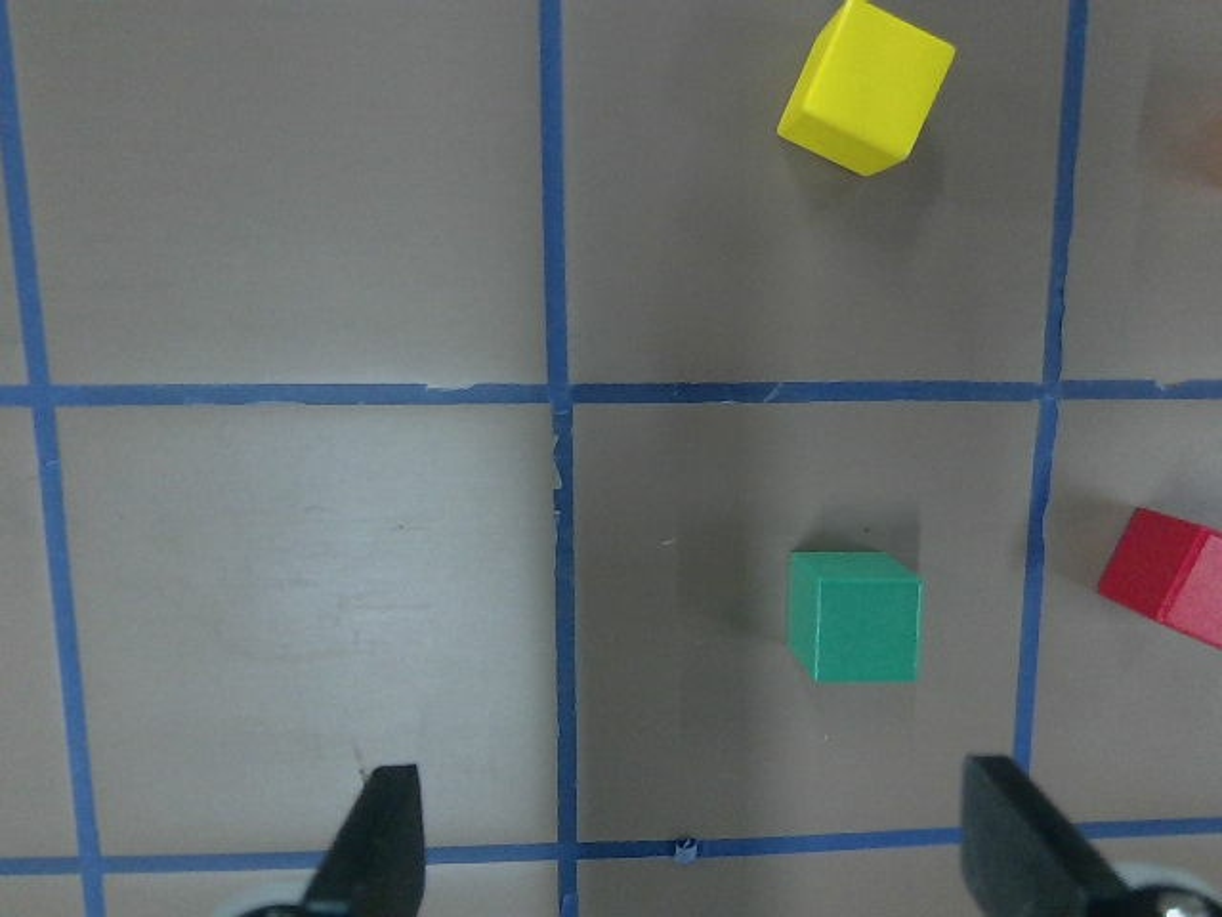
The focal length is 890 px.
Prompt: A person stands in front of the camera, facing it. Which of their hands, left or right, is farther from the red block @ (1165,572)?
Response: right

Prompt: A card covers exactly one half of the image, left or right. Which half must it be if the red block @ (1165,572) is showing?
Response: left

